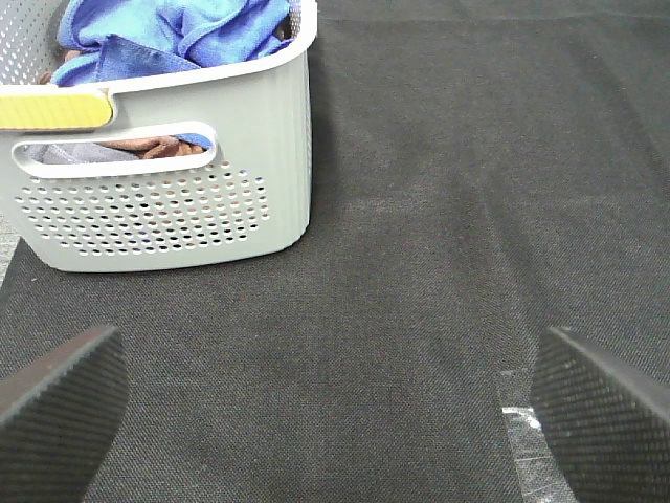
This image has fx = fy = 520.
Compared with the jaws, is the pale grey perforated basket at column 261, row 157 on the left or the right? left
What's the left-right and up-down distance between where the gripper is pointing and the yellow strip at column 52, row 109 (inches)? left 5.9; up 1.3
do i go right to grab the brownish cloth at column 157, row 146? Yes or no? No
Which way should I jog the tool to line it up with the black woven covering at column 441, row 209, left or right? right
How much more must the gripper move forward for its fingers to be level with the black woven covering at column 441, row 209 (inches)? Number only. 13.8
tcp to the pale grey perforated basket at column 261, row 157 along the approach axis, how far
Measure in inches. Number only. 9.6
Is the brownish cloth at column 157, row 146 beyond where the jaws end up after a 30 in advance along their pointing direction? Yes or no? No
